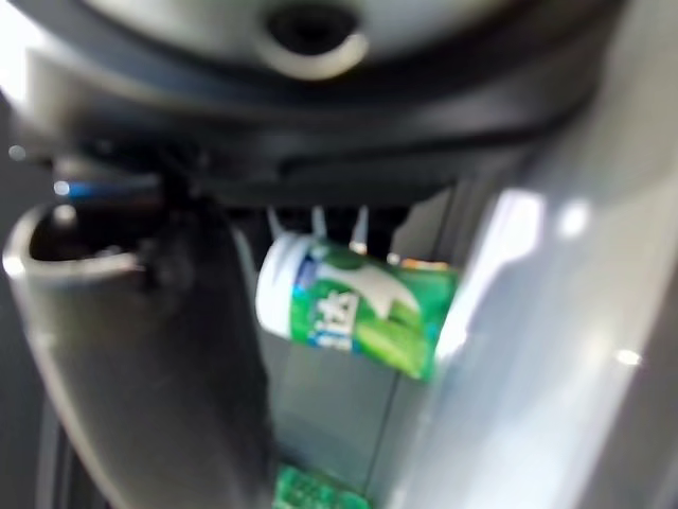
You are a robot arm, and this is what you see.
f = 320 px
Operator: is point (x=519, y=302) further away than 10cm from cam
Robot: no
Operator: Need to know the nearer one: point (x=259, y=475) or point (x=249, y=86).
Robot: point (x=249, y=86)
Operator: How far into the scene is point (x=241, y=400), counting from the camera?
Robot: ~7.4cm
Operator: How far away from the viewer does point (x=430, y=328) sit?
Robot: ~11.3cm
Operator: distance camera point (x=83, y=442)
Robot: ~6.1cm
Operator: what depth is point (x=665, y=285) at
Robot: ~11.8cm
